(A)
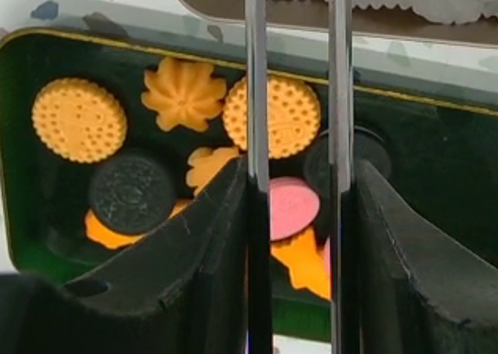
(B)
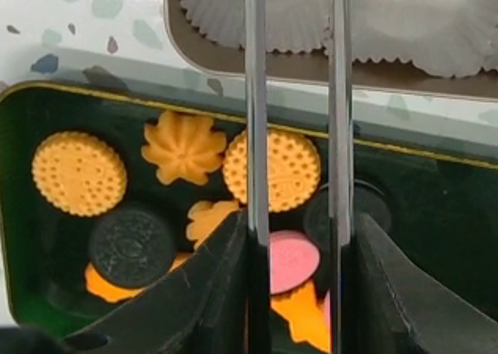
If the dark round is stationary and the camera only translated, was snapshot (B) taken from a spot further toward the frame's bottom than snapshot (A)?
no
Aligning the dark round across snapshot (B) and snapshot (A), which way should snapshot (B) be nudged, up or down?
up
